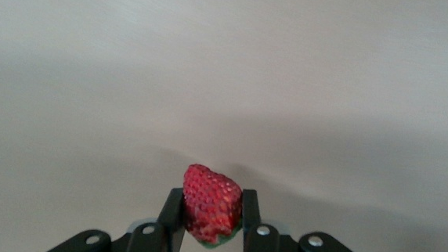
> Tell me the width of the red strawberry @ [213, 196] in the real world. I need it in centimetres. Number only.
2.7
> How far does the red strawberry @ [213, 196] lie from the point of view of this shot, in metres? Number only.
0.142
